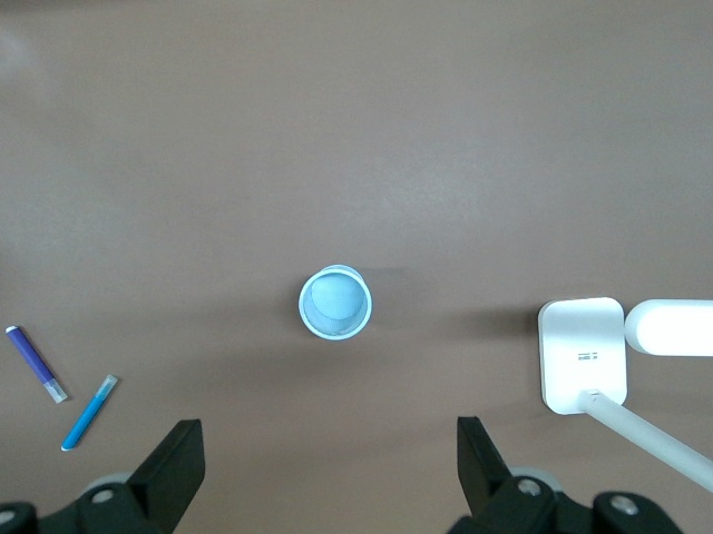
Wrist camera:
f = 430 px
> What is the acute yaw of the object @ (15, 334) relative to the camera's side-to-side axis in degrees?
~58°
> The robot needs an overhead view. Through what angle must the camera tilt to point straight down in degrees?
~5°
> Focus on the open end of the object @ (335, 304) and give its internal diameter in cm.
~8.3 centimetres
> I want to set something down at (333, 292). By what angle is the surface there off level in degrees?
~2°
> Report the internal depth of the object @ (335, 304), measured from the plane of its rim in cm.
~8.9 centimetres
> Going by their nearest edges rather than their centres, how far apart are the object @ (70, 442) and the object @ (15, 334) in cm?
~3.4 centimetres
